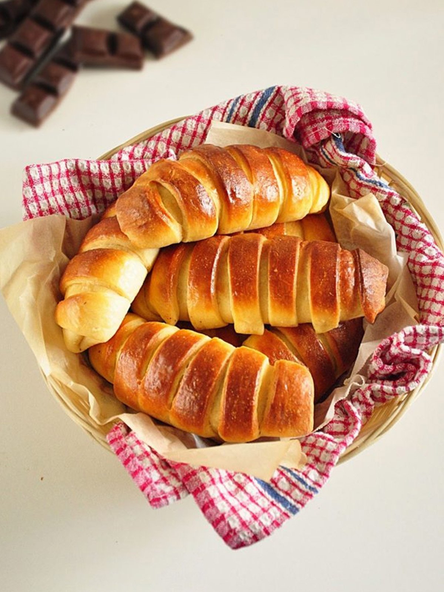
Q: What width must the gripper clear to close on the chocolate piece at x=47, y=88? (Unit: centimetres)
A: approximately 2.4 centimeters
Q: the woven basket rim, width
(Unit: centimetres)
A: approximately 21.5 centimeters
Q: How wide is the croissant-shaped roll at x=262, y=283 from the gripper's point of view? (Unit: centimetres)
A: approximately 5.3 centimeters
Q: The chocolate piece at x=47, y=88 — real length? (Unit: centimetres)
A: approximately 6.5 centimeters
